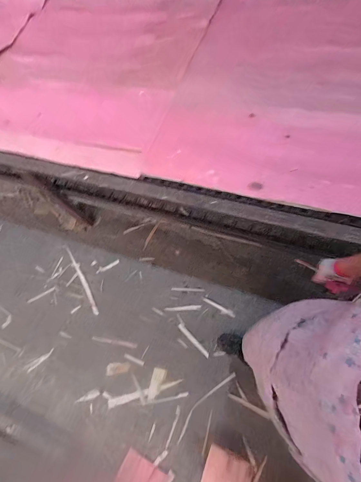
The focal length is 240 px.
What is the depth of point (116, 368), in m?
1.45
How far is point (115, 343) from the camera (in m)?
1.50
